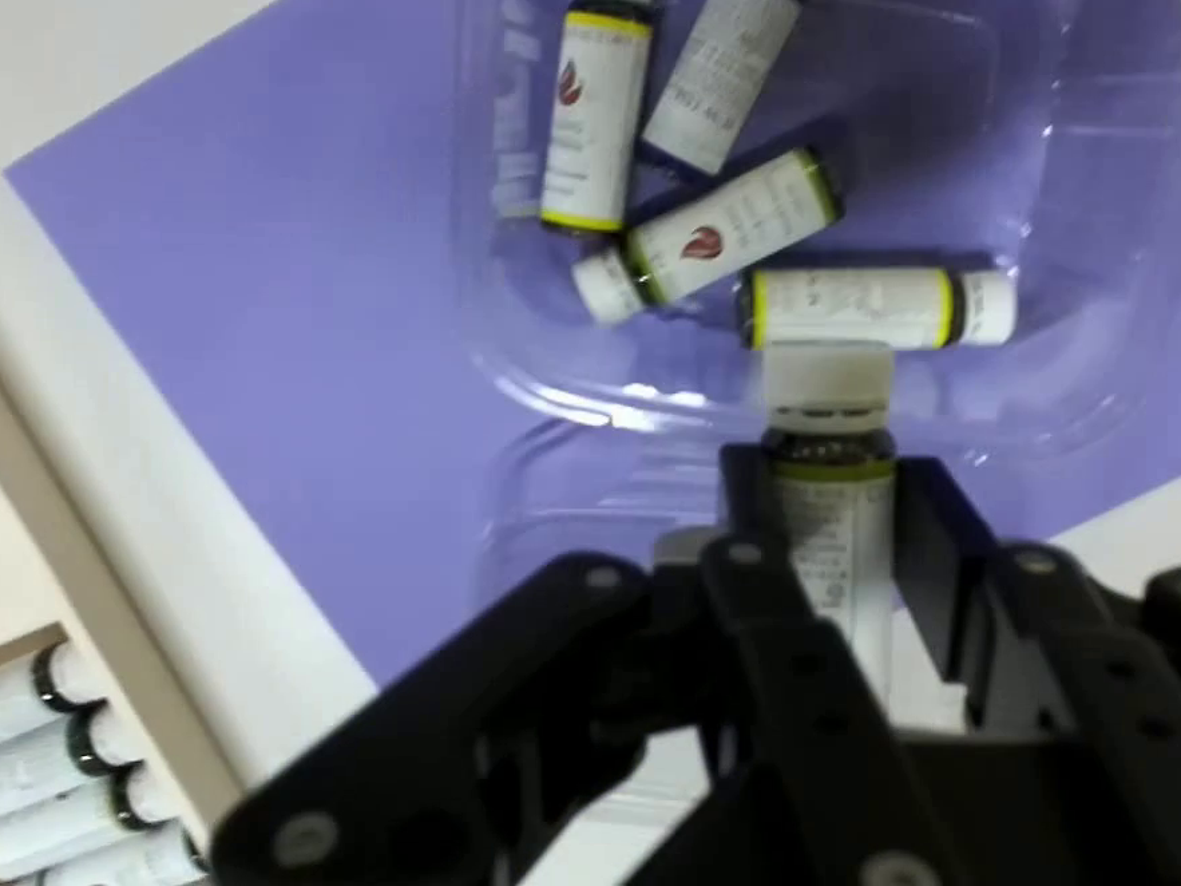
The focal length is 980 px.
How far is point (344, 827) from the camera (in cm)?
8.1
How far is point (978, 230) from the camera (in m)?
0.298
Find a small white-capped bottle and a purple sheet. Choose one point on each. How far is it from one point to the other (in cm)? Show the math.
Small white-capped bottle: at (912, 308), depth ~ 28.2 cm
Purple sheet: at (258, 261), depth ~ 30.2 cm
Difference across the image ~ 19.6 cm
Depth difference = 30.2 - 28.2 = 2.0 cm
Total distance = sqrt(difference across the image**2 + depth difference**2) = sqrt(19.6**2 + 2.0**2) = 19.7 cm
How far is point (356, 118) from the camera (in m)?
0.289
